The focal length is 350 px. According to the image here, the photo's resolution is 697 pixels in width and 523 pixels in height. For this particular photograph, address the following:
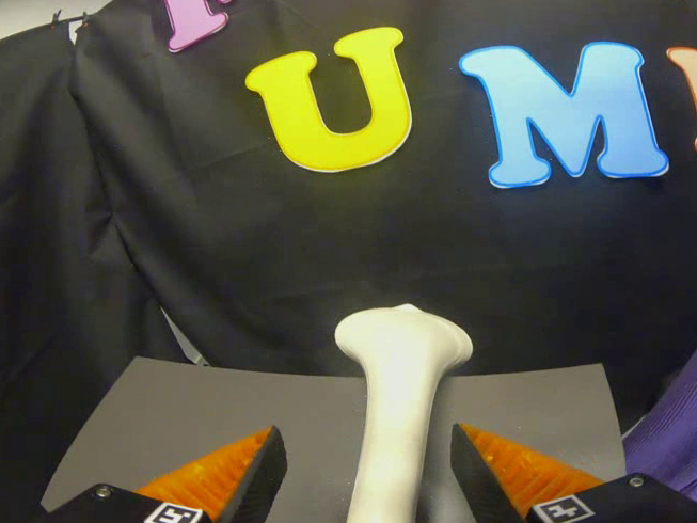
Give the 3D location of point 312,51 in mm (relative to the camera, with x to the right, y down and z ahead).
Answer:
(-72, -458, 548)

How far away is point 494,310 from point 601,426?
53.5 centimetres

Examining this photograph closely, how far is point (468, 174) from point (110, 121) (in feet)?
2.695

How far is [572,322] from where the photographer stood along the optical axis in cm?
64.6

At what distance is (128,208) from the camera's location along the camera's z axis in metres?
0.743

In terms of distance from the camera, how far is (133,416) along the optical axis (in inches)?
12.70

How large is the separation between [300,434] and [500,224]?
0.544 meters

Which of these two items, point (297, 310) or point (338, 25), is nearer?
point (338, 25)

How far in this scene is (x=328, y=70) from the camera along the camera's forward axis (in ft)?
1.846

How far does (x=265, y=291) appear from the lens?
80.0cm

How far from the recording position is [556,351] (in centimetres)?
68.5

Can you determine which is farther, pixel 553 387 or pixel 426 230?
pixel 426 230

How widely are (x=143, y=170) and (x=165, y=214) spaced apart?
13.5 centimetres

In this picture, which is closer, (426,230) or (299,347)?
(426,230)

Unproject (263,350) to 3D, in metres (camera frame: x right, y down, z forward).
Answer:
(-0.226, 0.265, 0.872)

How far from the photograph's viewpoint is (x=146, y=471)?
243 millimetres

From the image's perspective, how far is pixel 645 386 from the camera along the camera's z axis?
0.644 m

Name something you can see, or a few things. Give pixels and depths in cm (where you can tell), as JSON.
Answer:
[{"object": "pale garment steamer", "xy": [391, 442]}, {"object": "dark grey mat", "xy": [181, 422], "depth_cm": 29.9}]
